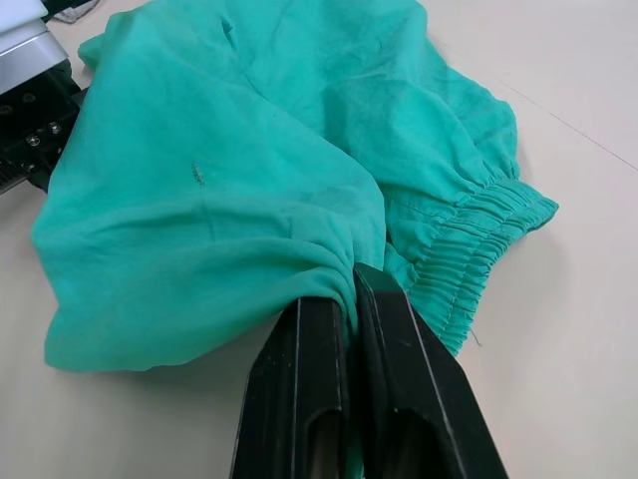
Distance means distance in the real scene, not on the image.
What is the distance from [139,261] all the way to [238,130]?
0.07 m

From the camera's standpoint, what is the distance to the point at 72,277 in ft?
0.51

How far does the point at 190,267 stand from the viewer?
0.11 metres

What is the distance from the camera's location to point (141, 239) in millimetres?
152

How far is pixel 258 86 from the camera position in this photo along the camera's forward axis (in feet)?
0.75

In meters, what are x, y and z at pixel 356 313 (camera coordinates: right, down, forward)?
(0.007, 0.015, 0.074)

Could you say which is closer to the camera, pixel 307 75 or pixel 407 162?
pixel 407 162

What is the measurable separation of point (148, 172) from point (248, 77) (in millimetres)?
97

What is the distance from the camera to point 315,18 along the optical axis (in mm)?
268

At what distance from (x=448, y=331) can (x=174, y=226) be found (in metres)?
0.11

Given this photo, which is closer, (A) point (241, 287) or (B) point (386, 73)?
(A) point (241, 287)

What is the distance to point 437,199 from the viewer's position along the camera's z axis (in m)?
0.16

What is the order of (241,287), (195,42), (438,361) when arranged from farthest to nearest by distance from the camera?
(195,42) → (241,287) → (438,361)

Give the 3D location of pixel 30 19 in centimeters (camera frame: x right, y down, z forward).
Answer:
(-9.2, -6.9, 12.3)

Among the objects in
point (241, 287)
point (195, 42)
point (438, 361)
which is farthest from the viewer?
point (195, 42)

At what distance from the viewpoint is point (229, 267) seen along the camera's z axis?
0.328 feet

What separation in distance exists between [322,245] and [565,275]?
16.0 cm

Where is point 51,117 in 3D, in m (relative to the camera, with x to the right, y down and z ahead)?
(-0.112, -0.050, 0.161)

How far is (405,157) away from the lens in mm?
163

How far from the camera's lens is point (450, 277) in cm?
14.4

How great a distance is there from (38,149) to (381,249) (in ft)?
0.50

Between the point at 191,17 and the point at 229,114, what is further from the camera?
the point at 191,17

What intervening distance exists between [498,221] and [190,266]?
0.376 feet
